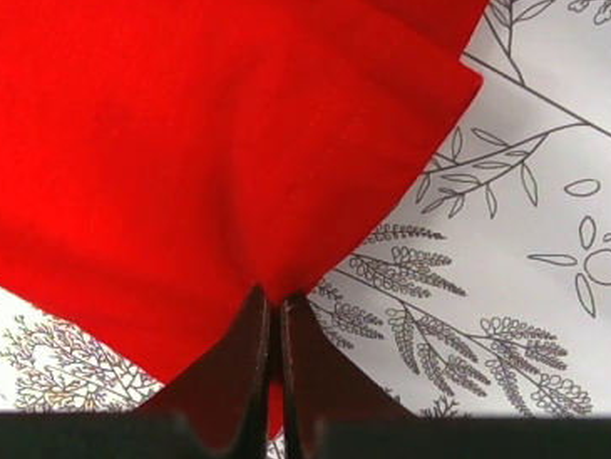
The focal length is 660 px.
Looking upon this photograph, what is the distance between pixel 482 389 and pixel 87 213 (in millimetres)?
100

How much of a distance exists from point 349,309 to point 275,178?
1.42 inches

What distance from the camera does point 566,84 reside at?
0.12 metres

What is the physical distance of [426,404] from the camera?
15.7cm

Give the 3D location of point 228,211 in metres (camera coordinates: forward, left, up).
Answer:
(0.144, 0.017, 0.004)

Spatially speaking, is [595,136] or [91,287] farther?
[91,287]

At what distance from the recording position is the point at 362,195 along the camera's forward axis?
137 mm

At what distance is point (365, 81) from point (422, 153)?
0.74 inches

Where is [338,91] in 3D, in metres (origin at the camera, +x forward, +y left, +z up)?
(0.129, -0.007, 0.027)

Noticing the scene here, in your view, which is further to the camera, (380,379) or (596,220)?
(380,379)

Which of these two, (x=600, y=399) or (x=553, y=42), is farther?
(x=600, y=399)

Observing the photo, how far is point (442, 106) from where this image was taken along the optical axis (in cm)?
12.8

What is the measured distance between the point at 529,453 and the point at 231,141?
112 millimetres

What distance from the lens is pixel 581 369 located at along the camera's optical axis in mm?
145

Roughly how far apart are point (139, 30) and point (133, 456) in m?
0.12

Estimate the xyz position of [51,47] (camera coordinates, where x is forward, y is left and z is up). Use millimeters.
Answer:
(139, 55, 39)

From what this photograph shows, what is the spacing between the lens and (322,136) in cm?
13.3

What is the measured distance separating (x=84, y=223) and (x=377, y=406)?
0.318 feet

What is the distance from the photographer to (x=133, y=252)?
0.504 feet

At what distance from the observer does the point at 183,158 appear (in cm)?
14.2

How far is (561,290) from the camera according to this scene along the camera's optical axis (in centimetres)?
13.9
